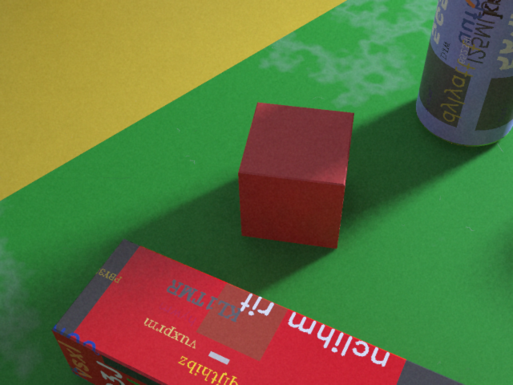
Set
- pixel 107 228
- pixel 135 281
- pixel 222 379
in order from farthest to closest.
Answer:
pixel 107 228, pixel 135 281, pixel 222 379

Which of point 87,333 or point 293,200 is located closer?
point 87,333

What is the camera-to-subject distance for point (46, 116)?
1.49 m

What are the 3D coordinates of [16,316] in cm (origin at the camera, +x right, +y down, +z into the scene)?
(-10.7, 5.5, 29.8)

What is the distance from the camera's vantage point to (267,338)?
0.810 ft

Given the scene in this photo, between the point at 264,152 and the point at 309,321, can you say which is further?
the point at 264,152

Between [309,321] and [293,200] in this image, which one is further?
[293,200]

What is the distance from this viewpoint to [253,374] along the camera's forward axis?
23.8 cm

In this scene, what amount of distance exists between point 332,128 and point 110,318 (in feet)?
0.42

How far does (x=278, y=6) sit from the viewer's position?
1.75 m

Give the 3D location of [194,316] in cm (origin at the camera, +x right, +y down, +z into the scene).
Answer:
(-2.3, 4.7, 25.4)

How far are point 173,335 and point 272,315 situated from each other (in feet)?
0.12

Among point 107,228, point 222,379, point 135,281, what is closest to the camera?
point 222,379

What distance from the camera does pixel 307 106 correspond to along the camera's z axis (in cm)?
38.5

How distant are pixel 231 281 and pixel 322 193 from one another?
0.195 feet

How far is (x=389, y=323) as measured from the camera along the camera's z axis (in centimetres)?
29.3

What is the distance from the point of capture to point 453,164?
0.35 m

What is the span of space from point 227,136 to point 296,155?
0.272 ft

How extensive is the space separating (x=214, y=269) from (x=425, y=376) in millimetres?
114

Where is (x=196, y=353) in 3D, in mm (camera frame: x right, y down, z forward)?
(-22, 58, 244)

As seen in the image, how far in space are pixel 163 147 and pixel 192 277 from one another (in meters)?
0.12

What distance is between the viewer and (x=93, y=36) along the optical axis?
5.509 feet

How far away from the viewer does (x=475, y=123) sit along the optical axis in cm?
34.4
